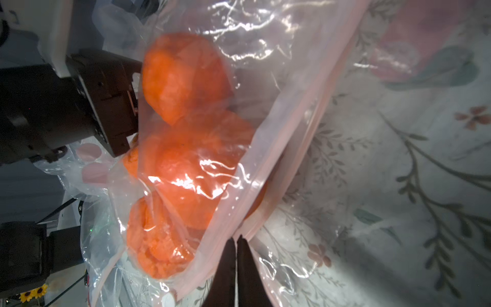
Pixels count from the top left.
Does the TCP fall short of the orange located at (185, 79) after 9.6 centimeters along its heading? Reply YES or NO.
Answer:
NO
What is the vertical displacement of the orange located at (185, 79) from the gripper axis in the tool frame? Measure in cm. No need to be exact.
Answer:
8 centimeters up
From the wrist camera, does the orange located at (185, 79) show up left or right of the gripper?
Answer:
Left
